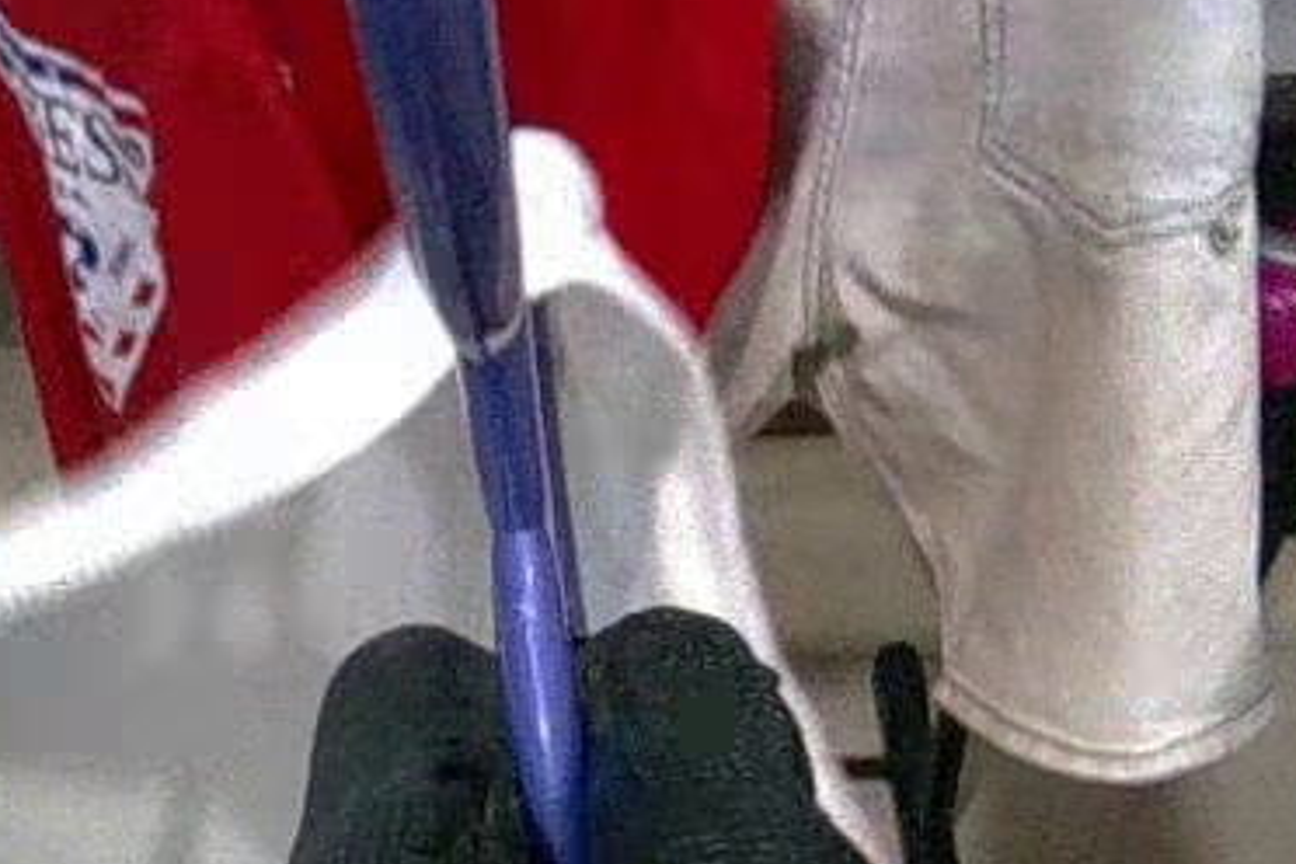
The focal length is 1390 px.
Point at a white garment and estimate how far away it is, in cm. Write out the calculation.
Position in the image: (1001, 263)
Edge pixels: (746, 266), (1251, 261)
Size in the image = √((1251 - 746)² + (266 - 261)²) = 505 px
Physical size ≈ 20.5 cm
Depth = focal length · physical size / size in the image = 1390 · 20.5 / 505 = 56.4 cm
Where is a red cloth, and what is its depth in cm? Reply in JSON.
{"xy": [134, 158], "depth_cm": 62.4}
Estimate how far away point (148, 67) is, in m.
0.55
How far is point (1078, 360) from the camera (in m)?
0.52
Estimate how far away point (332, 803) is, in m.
0.08
